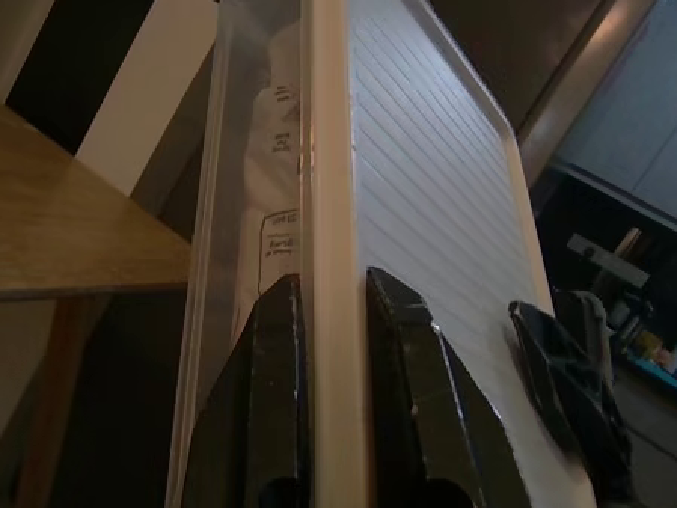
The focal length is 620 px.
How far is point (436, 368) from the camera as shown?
0.267 feet

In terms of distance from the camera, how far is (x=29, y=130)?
0.913 m

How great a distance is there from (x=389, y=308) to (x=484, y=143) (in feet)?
0.599

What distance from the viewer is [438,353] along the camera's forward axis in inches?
3.30

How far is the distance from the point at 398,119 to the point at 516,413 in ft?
0.316

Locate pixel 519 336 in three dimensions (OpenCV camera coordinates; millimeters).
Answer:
(61, 28, 211)

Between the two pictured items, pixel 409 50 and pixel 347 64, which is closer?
pixel 347 64

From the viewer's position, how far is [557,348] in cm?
21.3

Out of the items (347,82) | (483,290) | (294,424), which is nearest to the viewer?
(294,424)

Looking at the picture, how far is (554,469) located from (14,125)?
3.017ft

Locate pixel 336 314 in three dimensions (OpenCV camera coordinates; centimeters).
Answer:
(0.0, 0.9, 9.6)

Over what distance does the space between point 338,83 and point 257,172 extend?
0.029m

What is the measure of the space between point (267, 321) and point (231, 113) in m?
0.086

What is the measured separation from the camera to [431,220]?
0.591 ft

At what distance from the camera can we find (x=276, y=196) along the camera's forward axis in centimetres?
13.5

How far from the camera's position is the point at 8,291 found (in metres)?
0.484

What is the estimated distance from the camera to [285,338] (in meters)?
0.086

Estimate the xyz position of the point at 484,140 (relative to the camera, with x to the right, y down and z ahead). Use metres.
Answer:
(0.062, -0.048, 0.261)

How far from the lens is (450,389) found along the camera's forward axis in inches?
3.09

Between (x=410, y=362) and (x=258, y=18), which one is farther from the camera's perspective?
(x=258, y=18)

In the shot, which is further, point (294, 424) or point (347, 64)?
point (347, 64)

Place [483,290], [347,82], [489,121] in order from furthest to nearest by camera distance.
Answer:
[489,121] → [483,290] → [347,82]
